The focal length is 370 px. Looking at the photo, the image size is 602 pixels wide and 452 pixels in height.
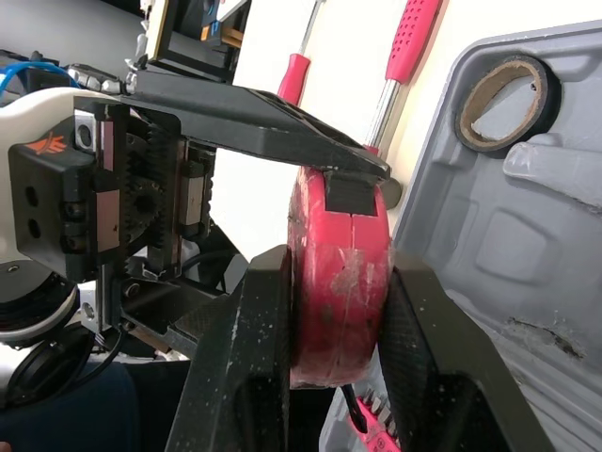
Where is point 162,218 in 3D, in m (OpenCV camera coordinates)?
(-0.049, -0.003, 0.129)

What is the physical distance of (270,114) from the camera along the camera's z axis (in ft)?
0.27

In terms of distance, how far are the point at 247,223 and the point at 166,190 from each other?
1.049ft

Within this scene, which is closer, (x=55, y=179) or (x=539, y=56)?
(x=55, y=179)

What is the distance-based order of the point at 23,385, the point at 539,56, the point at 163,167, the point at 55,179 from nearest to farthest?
the point at 55,179 → the point at 163,167 → the point at 539,56 → the point at 23,385

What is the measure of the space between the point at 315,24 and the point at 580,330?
340 millimetres

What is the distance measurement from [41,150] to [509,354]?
0.561 feet

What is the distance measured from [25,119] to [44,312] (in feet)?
0.44

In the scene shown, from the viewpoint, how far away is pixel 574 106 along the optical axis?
13.9 cm

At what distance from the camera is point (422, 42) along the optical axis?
218 millimetres

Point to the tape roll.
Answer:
[508,101]

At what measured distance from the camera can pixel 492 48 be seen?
0.530 feet

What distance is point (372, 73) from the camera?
0.27m

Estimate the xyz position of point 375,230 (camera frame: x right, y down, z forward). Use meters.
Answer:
(0.015, 0.000, 0.075)

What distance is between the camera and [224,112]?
0.09 meters

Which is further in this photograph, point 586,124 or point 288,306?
point 586,124

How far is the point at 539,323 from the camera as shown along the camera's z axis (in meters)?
0.14

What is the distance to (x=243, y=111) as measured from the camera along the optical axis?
85 mm
